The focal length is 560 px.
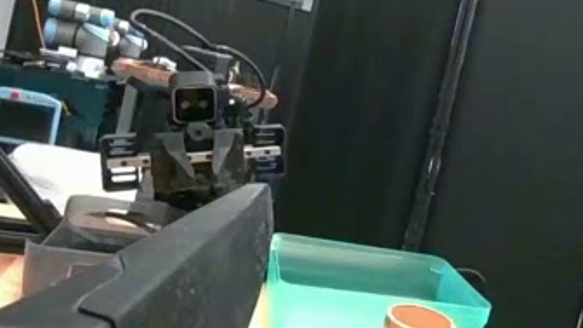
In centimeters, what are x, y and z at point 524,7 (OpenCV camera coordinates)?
(63.4, -42.5, 142.9)

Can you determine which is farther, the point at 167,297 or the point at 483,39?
the point at 483,39

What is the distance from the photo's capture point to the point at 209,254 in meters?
0.084

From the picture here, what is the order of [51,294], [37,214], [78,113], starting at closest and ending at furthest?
[51,294]
[37,214]
[78,113]

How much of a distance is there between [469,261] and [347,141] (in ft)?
1.617

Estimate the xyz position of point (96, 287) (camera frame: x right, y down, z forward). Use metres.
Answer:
(-0.022, 0.014, 0.072)

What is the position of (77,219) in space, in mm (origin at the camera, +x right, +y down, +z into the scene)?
(-231, 59, 684)

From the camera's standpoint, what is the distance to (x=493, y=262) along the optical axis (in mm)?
1551

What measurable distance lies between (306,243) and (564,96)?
101.7 cm

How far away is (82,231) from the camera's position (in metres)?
0.644

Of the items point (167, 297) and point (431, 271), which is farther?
point (431, 271)

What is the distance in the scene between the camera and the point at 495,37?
1450mm

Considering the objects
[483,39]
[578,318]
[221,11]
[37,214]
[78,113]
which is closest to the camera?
[37,214]

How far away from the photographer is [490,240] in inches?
60.68

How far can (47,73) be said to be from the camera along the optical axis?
3004mm

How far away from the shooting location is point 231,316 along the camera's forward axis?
9.4 cm

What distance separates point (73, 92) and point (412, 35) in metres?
2.004

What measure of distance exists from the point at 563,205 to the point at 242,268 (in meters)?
1.610

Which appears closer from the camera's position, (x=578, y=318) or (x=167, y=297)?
(x=167, y=297)

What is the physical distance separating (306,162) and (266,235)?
65.65 inches

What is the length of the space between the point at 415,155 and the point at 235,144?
1047 millimetres

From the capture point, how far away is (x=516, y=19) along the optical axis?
56.55 inches

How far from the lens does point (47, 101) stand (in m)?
2.918
